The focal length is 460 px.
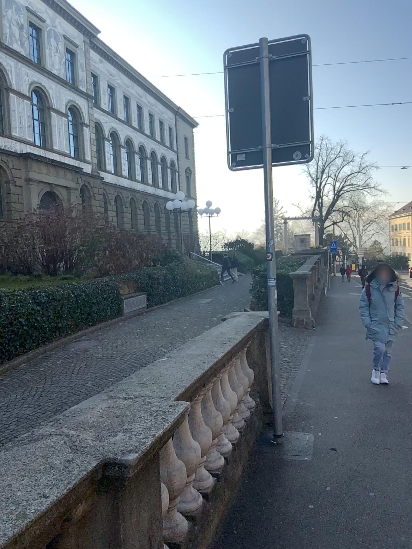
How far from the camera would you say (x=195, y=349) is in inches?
106

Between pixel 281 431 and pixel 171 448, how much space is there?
2.12m

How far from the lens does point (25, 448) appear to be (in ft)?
4.15

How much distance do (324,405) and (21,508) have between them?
169 inches

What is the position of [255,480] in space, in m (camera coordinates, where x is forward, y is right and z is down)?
(3.26, 0.36, 1.52)

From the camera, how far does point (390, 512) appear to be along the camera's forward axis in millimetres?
2854

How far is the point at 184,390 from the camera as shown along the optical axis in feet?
6.42

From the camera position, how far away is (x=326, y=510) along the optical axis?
2.88m

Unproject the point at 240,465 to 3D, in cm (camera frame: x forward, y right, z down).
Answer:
(342, 26, 148)

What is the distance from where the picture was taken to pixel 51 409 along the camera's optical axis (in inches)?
63.9

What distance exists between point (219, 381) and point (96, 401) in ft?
4.88

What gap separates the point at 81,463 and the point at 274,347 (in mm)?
2942

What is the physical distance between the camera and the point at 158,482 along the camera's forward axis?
1.76 metres

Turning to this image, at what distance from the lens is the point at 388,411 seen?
4.66m

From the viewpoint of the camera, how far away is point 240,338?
10.4 feet

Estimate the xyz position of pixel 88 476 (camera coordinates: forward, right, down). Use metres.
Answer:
(1.17, -0.30, 0.53)
